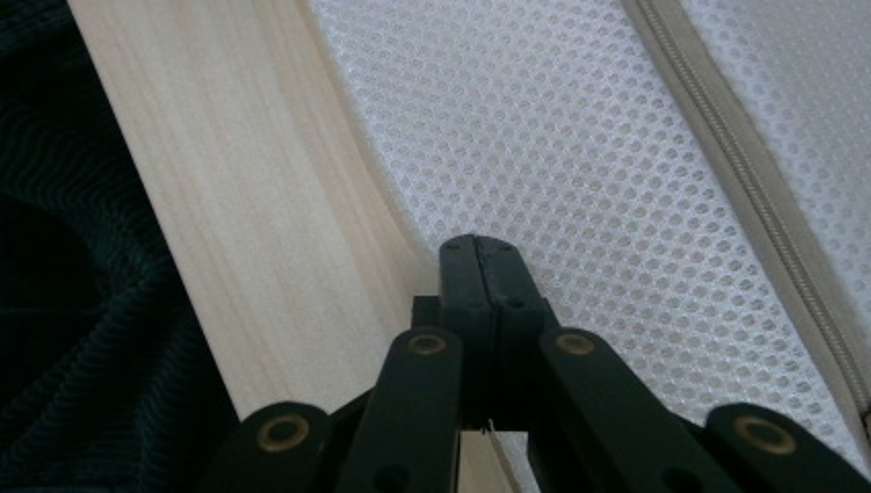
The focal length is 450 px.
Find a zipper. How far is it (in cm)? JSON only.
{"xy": [742, 155], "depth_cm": 10.6}
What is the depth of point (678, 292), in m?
0.11
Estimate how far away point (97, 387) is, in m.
0.14
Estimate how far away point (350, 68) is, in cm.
11.9
